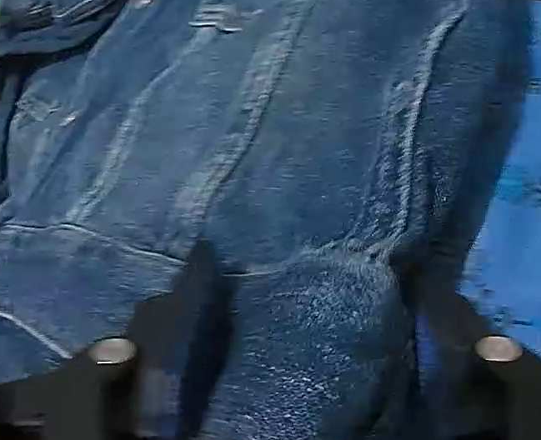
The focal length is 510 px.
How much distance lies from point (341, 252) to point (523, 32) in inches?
4.48

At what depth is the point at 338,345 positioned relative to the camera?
10.3 centimetres

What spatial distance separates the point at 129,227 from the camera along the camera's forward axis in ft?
0.529

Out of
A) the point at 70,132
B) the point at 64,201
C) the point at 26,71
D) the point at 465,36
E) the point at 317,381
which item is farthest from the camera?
the point at 26,71

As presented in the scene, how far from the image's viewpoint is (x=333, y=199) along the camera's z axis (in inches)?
5.39

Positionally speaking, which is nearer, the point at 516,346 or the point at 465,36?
the point at 516,346

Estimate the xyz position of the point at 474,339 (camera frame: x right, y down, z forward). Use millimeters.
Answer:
(35, 22, 82)

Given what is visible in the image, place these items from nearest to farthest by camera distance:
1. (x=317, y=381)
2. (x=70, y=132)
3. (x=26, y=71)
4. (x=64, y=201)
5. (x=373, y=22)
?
1. (x=317, y=381)
2. (x=373, y=22)
3. (x=64, y=201)
4. (x=70, y=132)
5. (x=26, y=71)

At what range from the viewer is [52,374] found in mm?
78

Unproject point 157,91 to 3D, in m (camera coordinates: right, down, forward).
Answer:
(-0.050, -0.055, 0.214)

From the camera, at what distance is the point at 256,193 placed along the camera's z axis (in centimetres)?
14.8

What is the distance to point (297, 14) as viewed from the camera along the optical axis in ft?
0.647

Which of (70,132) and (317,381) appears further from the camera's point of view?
(70,132)

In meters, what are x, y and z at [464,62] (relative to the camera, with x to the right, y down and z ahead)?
(0.061, -0.048, 0.146)

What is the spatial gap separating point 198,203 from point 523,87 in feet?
0.374

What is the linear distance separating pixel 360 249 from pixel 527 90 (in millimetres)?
86

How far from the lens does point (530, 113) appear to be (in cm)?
14.9

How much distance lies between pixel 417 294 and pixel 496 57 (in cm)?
8.9

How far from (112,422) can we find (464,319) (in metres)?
0.062

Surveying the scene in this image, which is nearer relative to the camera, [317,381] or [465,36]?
[317,381]

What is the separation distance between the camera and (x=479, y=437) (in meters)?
0.069

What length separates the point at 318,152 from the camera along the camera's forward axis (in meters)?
0.149

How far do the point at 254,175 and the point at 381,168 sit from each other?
39 millimetres
